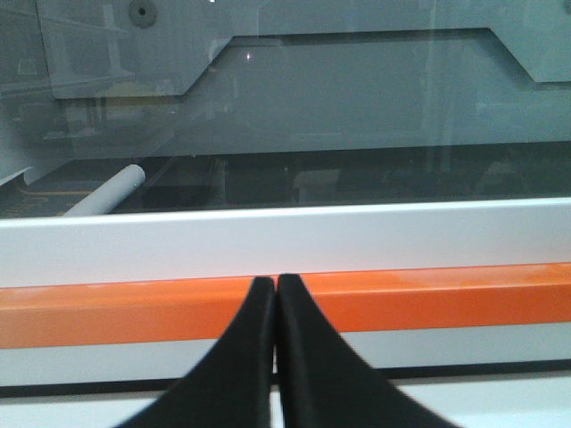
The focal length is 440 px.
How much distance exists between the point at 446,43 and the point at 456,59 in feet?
0.121

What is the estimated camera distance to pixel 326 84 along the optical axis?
0.885m

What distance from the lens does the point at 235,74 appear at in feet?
2.893

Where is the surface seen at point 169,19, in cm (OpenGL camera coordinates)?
(-20.1, 34.2, -86.0)

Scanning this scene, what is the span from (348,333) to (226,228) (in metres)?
0.091

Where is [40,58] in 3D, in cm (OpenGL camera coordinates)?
(-45.1, 26.7, -86.3)

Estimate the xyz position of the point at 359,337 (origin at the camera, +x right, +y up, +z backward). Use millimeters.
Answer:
(48, -79, -247)

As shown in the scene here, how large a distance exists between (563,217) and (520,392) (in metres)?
0.103

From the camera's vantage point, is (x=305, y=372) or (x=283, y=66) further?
(x=283, y=66)

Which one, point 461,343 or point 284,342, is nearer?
point 284,342

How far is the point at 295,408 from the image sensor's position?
66mm

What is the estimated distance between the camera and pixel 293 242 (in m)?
0.233

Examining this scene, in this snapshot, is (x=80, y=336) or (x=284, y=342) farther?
(x=80, y=336)

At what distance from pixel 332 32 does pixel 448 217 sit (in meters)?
0.713

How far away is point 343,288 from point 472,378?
0.352ft

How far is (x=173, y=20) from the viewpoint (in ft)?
2.825

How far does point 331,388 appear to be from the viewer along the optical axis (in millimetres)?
68

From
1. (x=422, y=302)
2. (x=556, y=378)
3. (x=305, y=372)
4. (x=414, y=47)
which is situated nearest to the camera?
(x=305, y=372)

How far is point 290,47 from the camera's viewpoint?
0.875m

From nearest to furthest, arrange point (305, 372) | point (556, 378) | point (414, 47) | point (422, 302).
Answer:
1. point (305, 372)
2. point (422, 302)
3. point (556, 378)
4. point (414, 47)

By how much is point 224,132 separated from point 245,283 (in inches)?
26.99

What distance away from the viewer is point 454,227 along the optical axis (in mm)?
237

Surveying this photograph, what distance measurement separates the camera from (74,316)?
0.225 meters
